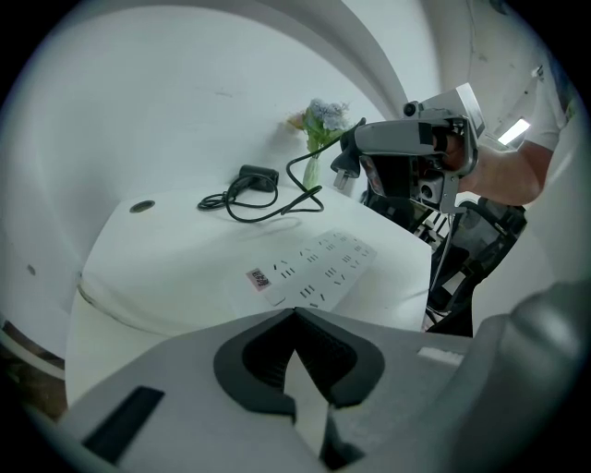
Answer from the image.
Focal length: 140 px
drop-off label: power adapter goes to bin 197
The point at x=406, y=281 is less than 0.5 m from camera, true? Answer yes or no.
yes

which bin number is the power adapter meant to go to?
bin 197

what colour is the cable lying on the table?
the cable is black.

i need the depth for the point at x=417, y=199
Use meters. Round it.
0.16 m

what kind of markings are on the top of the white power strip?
groups of dark socket slots

which is nearer, the point at x=373, y=278 or the point at x=297, y=150
the point at x=373, y=278

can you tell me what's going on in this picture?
a gripper camera looks over a white table with a power strip, a black adapter with a cable and some flowers, while a person's arm holds another gripper device on the right.

Can you tell me whether the point at x=346, y=160 or the point at x=283, y=231 is closer to the camera?
the point at x=346, y=160

